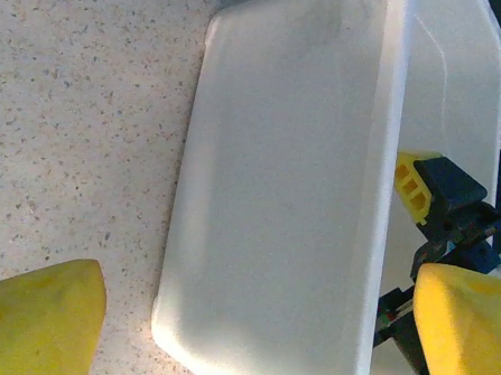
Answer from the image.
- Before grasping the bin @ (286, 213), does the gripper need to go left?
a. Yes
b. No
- b
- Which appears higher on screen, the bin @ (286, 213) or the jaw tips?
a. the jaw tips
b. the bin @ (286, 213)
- b
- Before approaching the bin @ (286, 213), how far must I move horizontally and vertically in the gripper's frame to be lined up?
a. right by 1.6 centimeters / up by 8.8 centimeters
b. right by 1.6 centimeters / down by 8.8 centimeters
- b
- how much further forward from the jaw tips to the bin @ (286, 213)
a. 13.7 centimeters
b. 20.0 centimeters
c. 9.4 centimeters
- a
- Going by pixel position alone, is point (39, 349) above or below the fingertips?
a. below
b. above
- a
